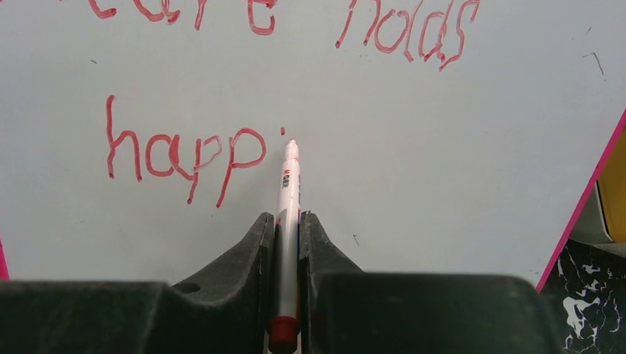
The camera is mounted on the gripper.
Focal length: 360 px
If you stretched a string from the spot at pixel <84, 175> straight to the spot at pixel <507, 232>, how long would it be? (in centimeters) Just about 29.8 centimeters.
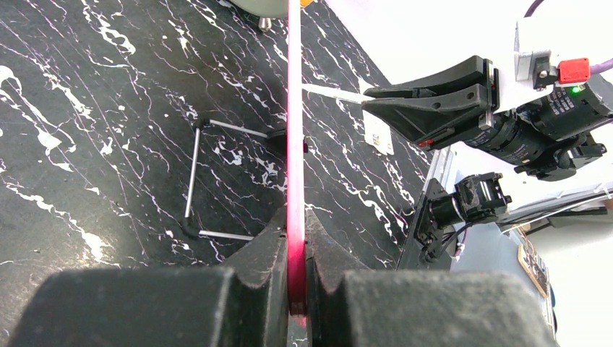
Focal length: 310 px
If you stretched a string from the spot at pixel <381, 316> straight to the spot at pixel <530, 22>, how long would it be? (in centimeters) Just about 33.6 centimeters.
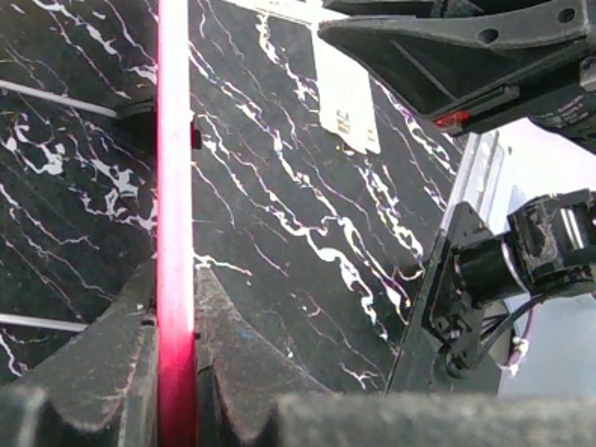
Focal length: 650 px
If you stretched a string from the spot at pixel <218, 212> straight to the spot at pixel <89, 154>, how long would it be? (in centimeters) Just about 11.1 centimeters.
